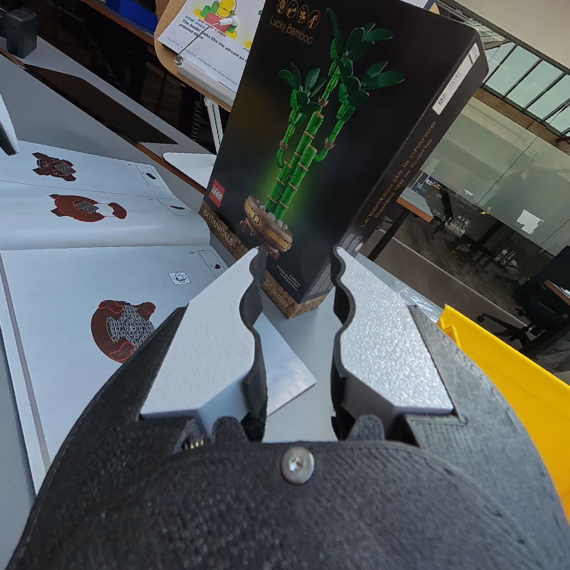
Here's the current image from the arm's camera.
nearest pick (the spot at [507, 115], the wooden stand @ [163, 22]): The wooden stand @ [163, 22].
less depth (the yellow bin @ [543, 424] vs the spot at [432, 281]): The yellow bin @ [543, 424].
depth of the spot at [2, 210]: 22 cm.
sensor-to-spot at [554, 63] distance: 258 cm.
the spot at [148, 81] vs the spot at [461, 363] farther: The spot at [148, 81].
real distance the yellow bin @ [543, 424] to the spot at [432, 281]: 333 cm.
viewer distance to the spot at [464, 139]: 335 cm.
